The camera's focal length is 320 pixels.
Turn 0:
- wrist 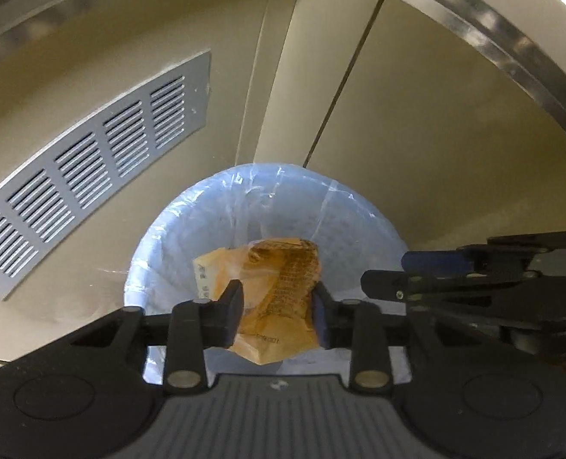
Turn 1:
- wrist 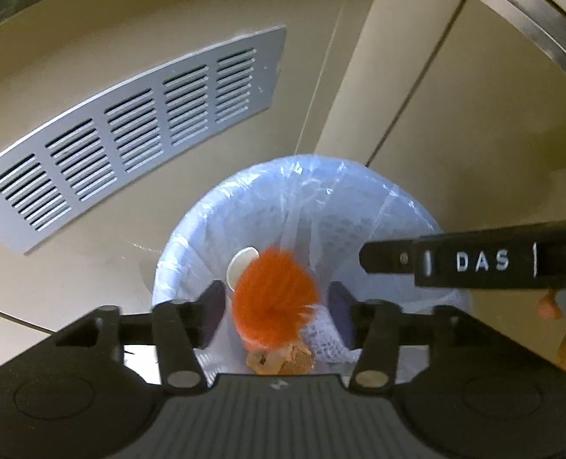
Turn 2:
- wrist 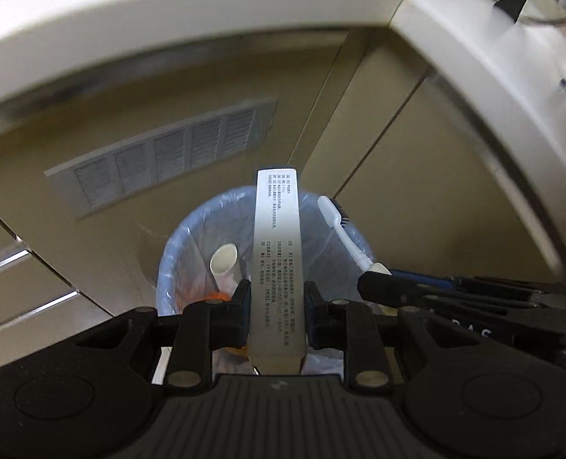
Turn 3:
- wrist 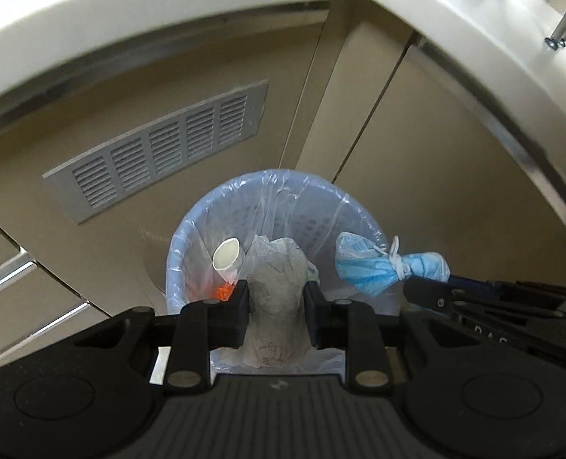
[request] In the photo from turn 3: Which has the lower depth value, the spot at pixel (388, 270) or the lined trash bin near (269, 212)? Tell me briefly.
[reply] Closer: the spot at pixel (388, 270)
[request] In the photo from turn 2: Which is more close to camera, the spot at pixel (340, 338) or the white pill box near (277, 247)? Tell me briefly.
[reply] That's the spot at pixel (340, 338).
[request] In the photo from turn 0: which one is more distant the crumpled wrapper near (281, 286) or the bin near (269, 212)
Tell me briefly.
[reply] The bin, I'd say.
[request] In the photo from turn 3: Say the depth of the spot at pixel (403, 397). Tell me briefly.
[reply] Looks like 5.6 centimeters.
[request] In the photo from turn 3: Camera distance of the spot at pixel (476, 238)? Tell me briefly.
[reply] The spot at pixel (476, 238) sits about 30.3 centimeters away.
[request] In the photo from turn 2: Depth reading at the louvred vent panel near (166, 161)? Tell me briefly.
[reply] Its depth is about 29.2 centimeters.
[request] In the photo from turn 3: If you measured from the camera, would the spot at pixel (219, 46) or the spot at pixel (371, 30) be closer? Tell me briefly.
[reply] The spot at pixel (219, 46) sits closer.
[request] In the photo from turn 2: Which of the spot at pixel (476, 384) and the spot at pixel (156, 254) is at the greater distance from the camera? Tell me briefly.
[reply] The farther one is the spot at pixel (156, 254).
